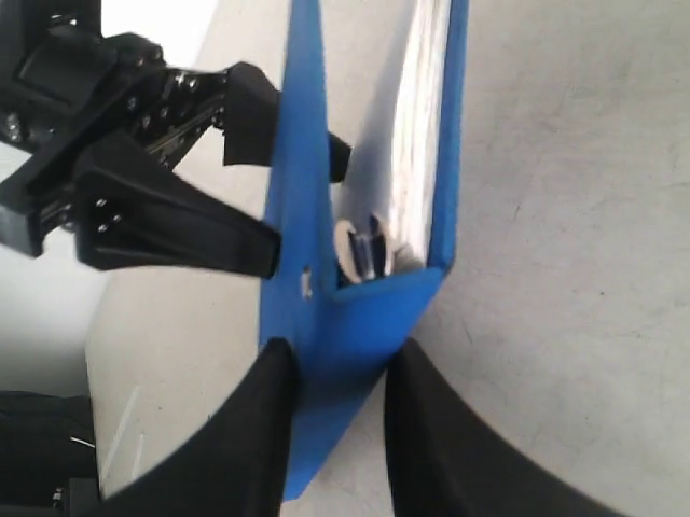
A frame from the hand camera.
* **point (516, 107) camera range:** 21.2 centimeters
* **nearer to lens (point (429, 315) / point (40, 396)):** Point (429, 315)
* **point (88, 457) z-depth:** 56.7 centimeters
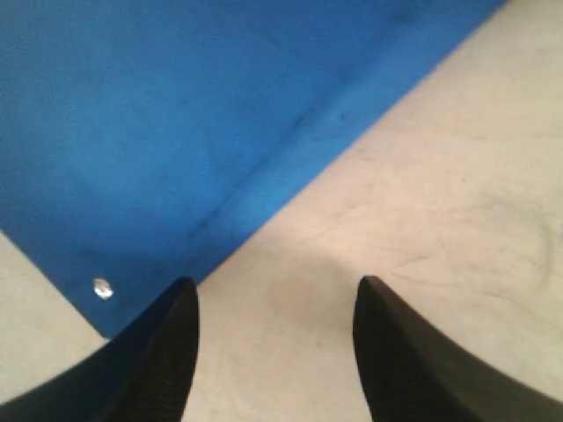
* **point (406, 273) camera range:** 11.8 centimeters
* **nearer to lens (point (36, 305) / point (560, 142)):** Point (560, 142)
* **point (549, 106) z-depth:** 10.0 centimeters
